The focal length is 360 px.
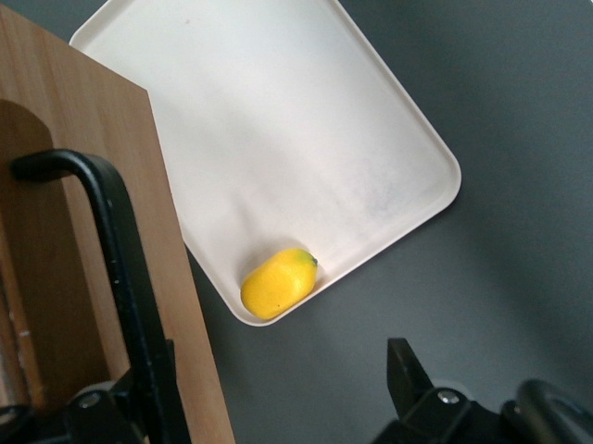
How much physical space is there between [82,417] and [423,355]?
0.33m

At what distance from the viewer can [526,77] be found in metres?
0.32

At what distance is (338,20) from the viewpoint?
13.55 inches

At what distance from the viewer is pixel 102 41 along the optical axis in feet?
1.28

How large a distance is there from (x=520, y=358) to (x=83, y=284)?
36.8 cm

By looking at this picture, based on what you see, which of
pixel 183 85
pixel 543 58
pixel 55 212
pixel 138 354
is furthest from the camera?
pixel 183 85

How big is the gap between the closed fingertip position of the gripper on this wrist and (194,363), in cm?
6.5

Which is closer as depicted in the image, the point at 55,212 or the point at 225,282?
the point at 55,212

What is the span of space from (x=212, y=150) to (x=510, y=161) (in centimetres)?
29.0

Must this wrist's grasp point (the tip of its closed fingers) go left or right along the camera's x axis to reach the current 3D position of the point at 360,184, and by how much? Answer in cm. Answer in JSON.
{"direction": "right", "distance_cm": 6.8}

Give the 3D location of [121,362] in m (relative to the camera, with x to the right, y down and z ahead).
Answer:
(-0.073, 0.057, 0.144)

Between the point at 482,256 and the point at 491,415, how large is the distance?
26.9cm

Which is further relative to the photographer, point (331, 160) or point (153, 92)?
point (153, 92)

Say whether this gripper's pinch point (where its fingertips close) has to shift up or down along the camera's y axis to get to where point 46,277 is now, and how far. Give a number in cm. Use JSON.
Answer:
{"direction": "up", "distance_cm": 3.5}

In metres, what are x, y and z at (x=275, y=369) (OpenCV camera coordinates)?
(-0.027, 0.158, 0.382)

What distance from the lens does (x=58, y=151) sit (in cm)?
11.5

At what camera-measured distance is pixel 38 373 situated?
0.357 feet

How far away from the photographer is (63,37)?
0.40m

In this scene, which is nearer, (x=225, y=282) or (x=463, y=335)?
(x=463, y=335)

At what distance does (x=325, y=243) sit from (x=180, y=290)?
18.5 cm

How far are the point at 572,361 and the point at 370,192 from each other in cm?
24.2

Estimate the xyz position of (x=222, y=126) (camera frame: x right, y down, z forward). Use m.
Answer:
(-0.081, -0.100, 0.372)

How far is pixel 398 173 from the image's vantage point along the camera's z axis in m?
0.34

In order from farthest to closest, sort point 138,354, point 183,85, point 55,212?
point 183,85 → point 55,212 → point 138,354

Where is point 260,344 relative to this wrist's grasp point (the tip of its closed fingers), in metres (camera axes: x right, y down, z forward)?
(-0.033, 0.079, 0.229)

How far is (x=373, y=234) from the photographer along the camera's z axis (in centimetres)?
35.1

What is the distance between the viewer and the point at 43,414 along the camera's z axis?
0.11 meters
